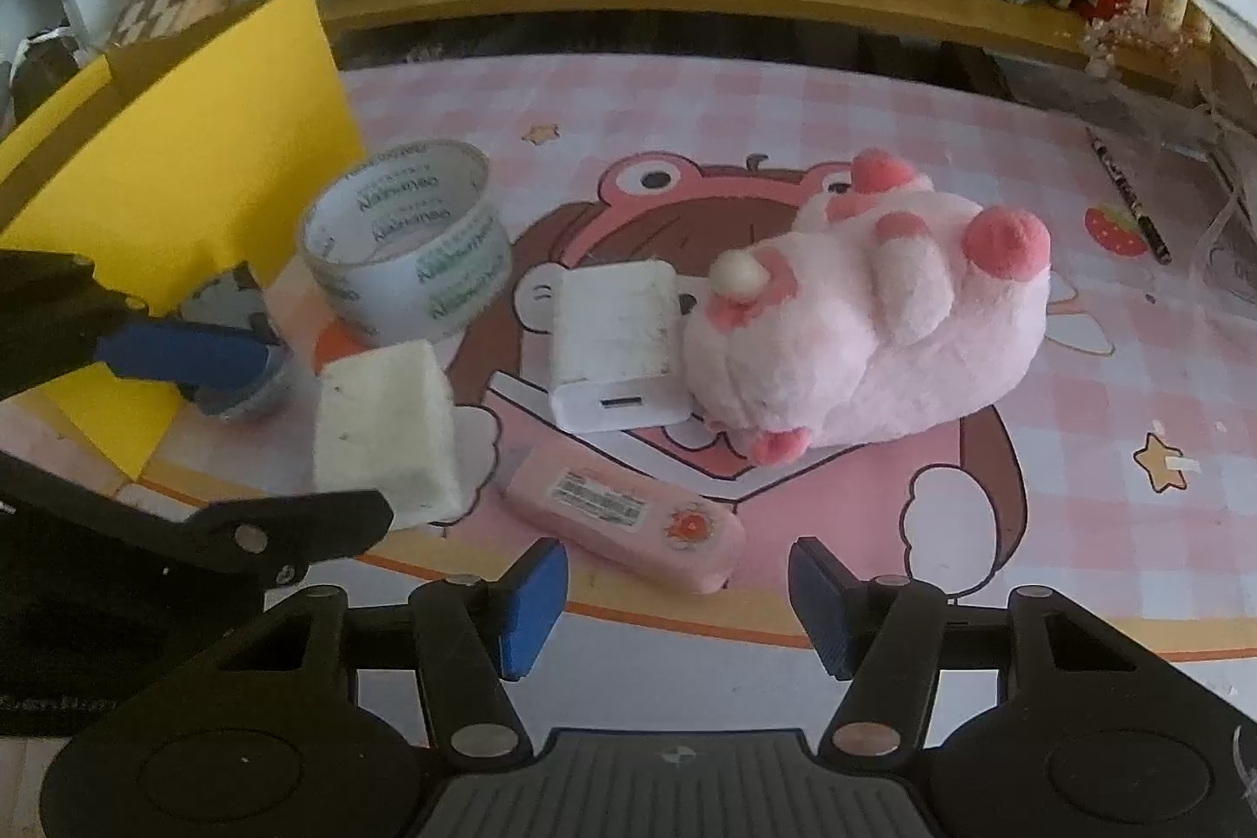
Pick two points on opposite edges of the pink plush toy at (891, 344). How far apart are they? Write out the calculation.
True size ≈ 7.4 cm
Edge pixels: (797, 216), (946, 420)
Size in pixels = √((946 − 797)² + (420 − 216)²) = 253 px
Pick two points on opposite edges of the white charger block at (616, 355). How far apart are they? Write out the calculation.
True size ≈ 5.5 cm
Edge pixels: (607, 265), (624, 429)
Size in pixels = √((624 − 607)² + (429 − 265)²) = 165 px
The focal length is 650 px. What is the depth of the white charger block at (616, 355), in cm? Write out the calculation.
Distance from the camera = focal length × true size ÷ size in pixels = 650 × 5.5 ÷ 165 = 21.7 cm
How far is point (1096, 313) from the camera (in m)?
0.232
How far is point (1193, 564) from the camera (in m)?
0.164
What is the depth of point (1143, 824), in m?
0.034
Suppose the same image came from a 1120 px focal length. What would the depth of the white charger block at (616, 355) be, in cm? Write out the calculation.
Distance from the camera = focal length × true size ÷ size in pixels = 1120 × 5.5 ÷ 165 = 37.3 cm
